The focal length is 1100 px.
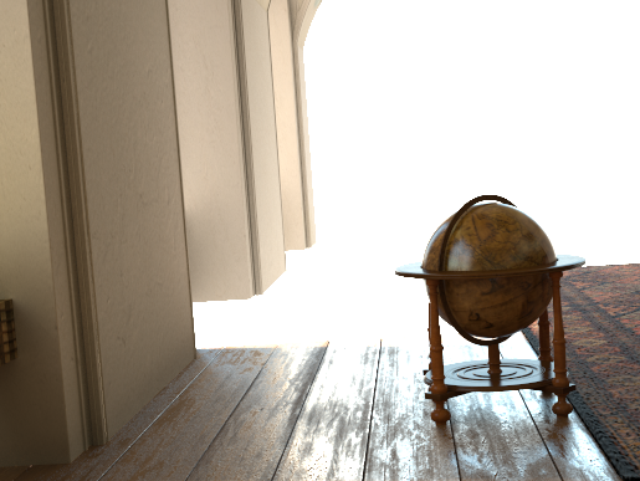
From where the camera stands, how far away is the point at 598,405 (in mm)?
7105

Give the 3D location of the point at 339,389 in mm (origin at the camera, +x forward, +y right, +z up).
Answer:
(8360, 153, -1135)

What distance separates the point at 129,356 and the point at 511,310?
9.18ft

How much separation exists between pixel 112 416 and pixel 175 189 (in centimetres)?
299

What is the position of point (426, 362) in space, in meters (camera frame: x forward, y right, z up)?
(9.24, 0.90, -1.03)

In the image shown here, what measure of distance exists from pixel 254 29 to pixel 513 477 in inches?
447

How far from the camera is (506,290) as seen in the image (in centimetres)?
692

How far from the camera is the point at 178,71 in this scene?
14.4 m

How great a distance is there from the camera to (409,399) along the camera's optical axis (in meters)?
7.86

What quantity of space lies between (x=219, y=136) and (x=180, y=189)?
14.5 ft

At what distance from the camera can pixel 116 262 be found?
25.5 feet

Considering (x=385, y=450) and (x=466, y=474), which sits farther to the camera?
(x=385, y=450)

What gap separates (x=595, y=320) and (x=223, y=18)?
6.53m

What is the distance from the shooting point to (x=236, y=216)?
14534mm

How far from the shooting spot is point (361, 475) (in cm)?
602

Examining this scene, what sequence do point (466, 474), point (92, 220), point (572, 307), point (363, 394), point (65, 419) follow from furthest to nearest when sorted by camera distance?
point (572, 307) > point (363, 394) > point (92, 220) > point (65, 419) > point (466, 474)

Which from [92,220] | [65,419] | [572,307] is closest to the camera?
[65,419]

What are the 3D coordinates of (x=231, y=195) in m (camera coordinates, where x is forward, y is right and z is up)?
(14.52, -1.15, 0.58)

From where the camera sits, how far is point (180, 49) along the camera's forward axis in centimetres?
1443

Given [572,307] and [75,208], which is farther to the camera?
[572,307]

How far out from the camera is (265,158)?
16374mm

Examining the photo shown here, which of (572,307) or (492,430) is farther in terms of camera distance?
(572,307)

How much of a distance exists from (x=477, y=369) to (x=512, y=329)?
1.75ft
